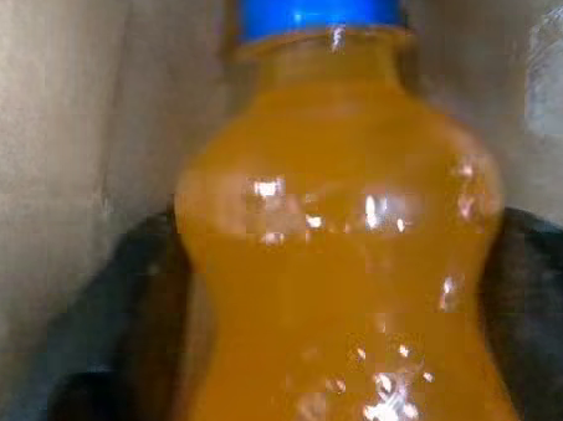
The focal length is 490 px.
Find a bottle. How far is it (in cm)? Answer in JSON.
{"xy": [337, 216], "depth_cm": 7.5}
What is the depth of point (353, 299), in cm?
7.8
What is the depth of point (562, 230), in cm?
7.9
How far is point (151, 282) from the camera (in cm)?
7.1
